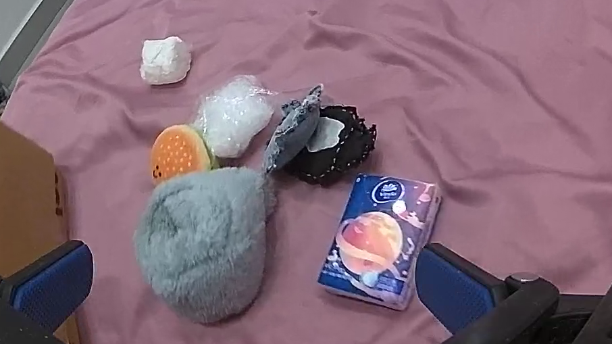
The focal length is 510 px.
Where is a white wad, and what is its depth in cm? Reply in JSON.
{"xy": [164, 62], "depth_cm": 43.9}
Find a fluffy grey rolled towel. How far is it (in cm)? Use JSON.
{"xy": [202, 248], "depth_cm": 26.4}
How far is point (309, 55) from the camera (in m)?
0.40
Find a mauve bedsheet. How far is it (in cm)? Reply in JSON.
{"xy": [541, 84], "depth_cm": 29.5}
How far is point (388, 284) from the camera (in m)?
0.25
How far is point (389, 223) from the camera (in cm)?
26.6
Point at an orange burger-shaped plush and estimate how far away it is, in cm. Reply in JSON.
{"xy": [180, 156], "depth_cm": 35.2}
